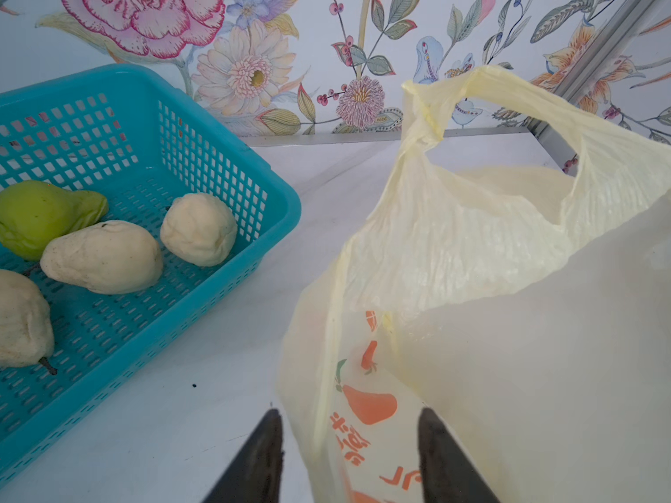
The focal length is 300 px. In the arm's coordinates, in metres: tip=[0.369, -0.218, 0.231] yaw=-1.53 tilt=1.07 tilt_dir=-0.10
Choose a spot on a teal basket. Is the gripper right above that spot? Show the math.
Teal basket: pixel (104, 129)
Where the gripper would land: (291, 454)
Error right in the picture ~ -0.237 m
Error up in the picture ~ 0.278 m
Picture right, in the arm's axes = (cos(yaw), sin(yaw)) = (cos(-1.53), sin(-1.53)) = (0.041, -0.999)
Picture up, in the arm's axes = (-sin(yaw), cos(yaw)) = (0.999, 0.041)
Move = error right * picture right + error up * picture up = -0.237 * (0.041, -0.999) + 0.278 * (0.999, 0.041) = (0.268, 0.248) m
New position = tip + move = (0.369, -0.218) + (0.268, 0.248) = (0.637, 0.030) m
Distance to move = sqrt(0.268**2 + 0.248**2) = 0.365 m
Lined up (within 0.02 m)? 0.365 >= 0.02, so no
